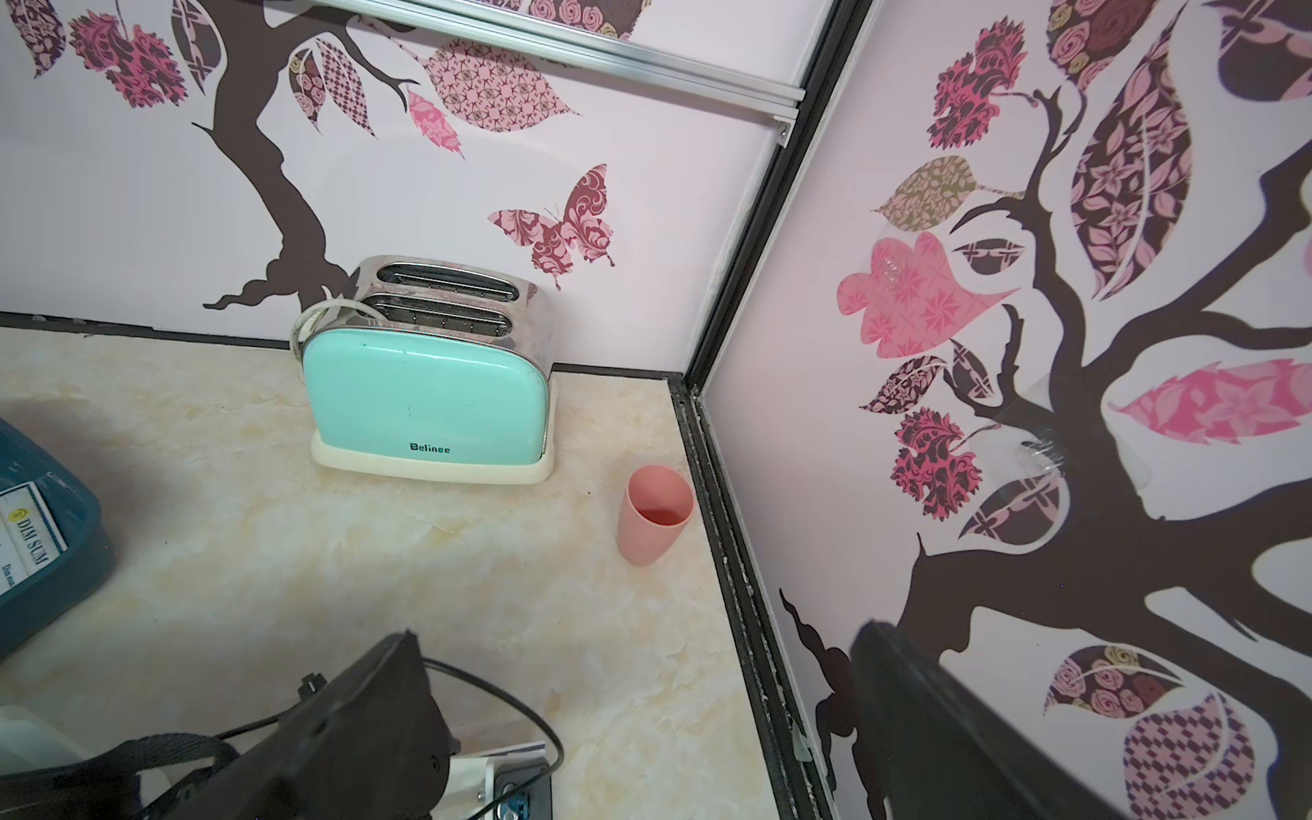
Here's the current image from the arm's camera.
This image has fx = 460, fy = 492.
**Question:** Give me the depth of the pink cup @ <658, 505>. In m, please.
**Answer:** 0.541 meters

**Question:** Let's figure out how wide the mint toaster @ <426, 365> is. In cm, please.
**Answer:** 24.0 centimeters

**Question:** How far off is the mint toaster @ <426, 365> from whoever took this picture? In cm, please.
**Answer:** 45.9 centimeters

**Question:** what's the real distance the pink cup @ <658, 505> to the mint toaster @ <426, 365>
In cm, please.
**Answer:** 29.0 centimeters

